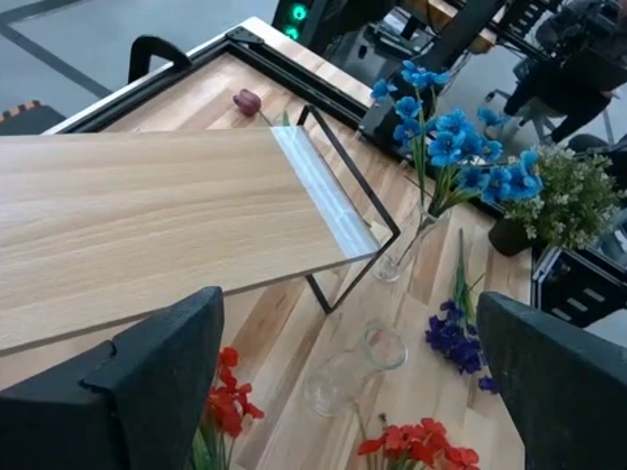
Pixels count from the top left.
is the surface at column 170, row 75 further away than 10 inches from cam Yes
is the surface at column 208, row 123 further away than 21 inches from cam Yes
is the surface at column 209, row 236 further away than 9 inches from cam Yes
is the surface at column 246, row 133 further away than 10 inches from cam Yes
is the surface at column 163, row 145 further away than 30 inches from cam No
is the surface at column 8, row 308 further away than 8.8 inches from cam Yes
